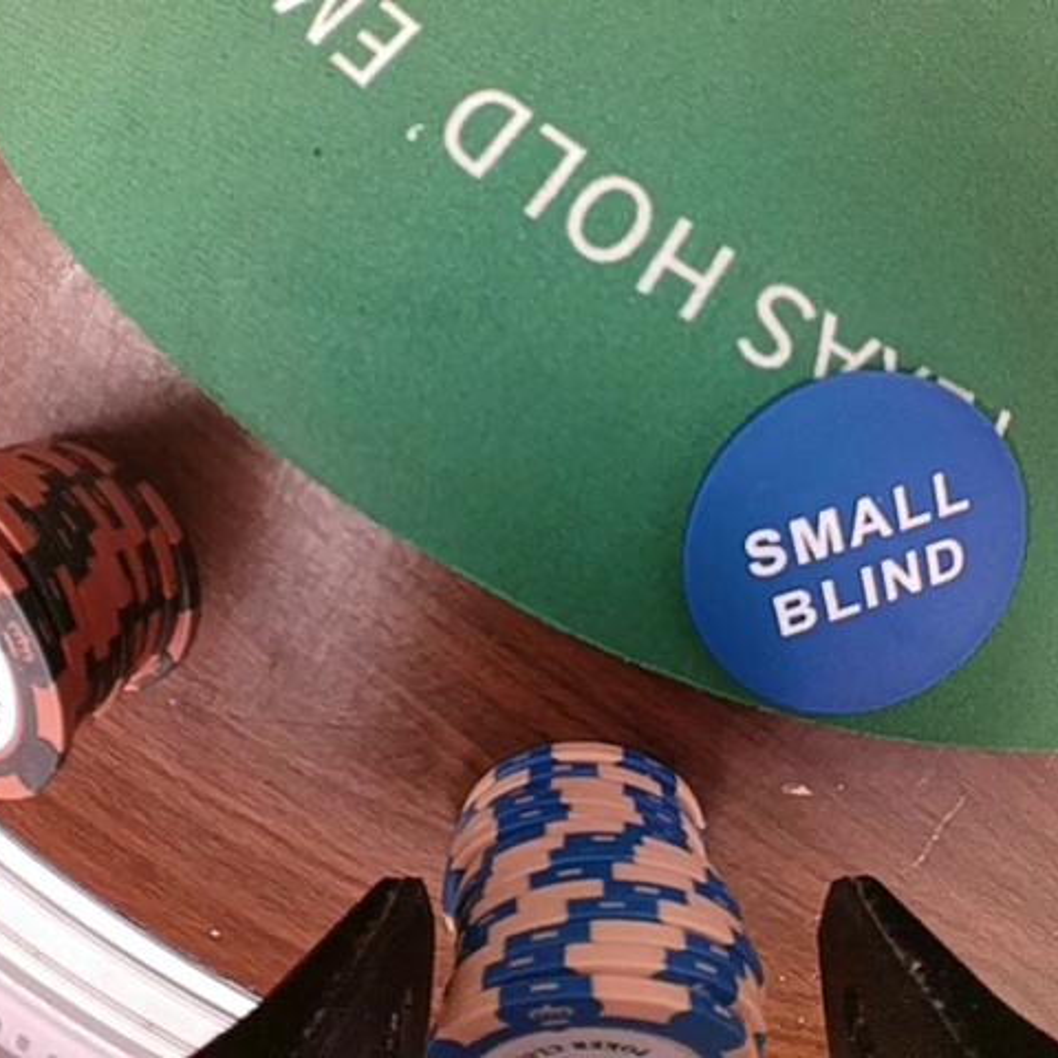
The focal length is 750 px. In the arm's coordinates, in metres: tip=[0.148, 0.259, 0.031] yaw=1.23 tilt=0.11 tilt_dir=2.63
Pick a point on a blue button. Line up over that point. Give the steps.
Blue button: pixel (856, 530)
Spot straight below the gripper: (623, 822)
Error right in the image ≈ 0.031 m
Error up in the image ≈ 0.050 m
Image right, in the arm's axes = (cos(yaw), sin(yaw)) = (cos(1.23), sin(1.23)) = (0.334, 0.942)
Image up, in the arm's axes = (-sin(yaw), cos(yaw)) = (-0.942, 0.334)
Move = error right · image right + error up · image up = 0.031 · (0.334, 0.942) + 0.050 · (-0.942, 0.334) = (-0.037, 0.046) m
New position = tip + move = (0.148, 0.259) + (-0.037, 0.046) = (0.111, 0.305) m
Length of the move = √((-0.037)² + 0.046²) = 0.059 m
Lined up before the move (within 0.02 m)? 0.059 ≥ 0.02, so no
